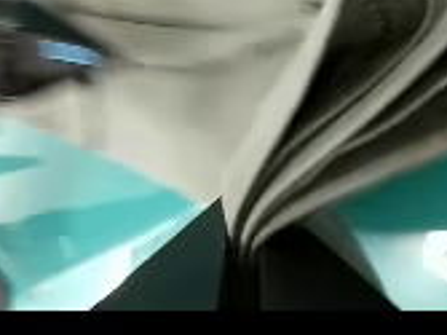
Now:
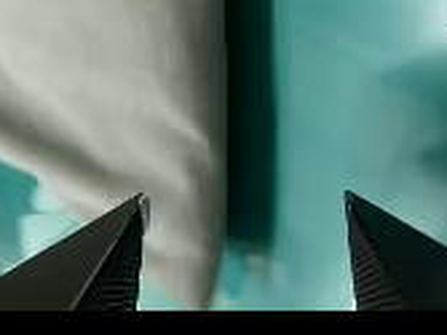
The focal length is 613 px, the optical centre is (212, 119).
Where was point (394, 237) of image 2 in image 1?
on the gripper
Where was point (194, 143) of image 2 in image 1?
[185, 93]
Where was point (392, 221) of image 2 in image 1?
on the gripper
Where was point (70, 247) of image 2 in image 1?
on the gripper
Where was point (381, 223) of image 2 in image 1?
on the gripper
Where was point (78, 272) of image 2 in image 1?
on the gripper
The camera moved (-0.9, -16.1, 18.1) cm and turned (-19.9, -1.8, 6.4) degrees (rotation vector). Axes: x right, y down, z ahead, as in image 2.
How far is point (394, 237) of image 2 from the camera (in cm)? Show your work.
In image 1: it moves with the camera, so can't triangulate
Depth by eye ≈ 13.3 cm
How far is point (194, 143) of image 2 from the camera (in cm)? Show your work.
In image 1: (185, 93)
Lens distortion: small
Corrected for the turn = (185, 93) rotated by (19.9, 1.8, -6.4) degrees = (188, -130)
Parallax in y = -130 − 143 = -273 px
Pixels from centre = -130 − 119 = -249 px
Depth = (focal length × move down − pixels from centre × move ahead) / parallax = (613 × (-16.1) − (-249) × 18.1) / (-273) = (-9869.3 − (-4506.9)) / (-273) = -5362.4 / (-273) = 19.6 cm
